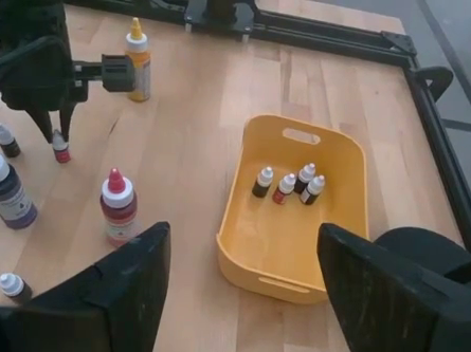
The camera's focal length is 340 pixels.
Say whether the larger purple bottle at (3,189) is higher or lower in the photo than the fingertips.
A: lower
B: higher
B
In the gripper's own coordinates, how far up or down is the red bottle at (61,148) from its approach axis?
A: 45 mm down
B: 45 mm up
A
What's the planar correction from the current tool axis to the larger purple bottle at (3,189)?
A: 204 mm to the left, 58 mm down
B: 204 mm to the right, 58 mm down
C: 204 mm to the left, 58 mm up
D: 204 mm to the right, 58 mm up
A
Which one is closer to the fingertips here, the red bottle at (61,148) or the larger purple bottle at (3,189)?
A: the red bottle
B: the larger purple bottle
B
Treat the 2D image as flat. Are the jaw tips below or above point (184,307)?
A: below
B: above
B
